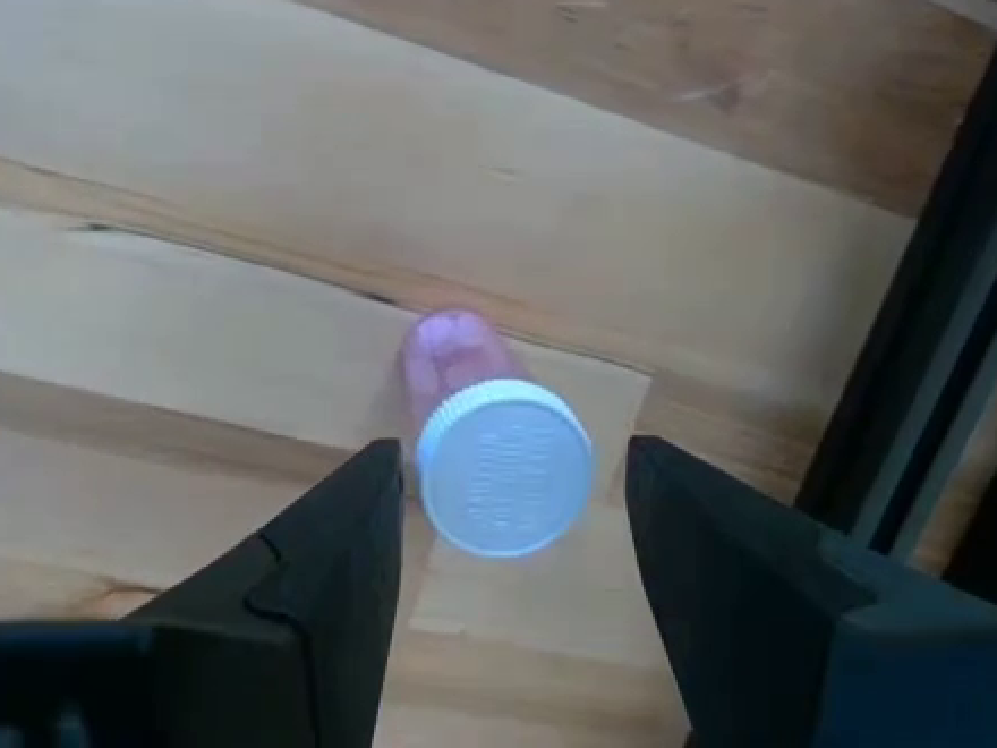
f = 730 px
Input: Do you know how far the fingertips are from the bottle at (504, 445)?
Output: Close to 10 millimetres.
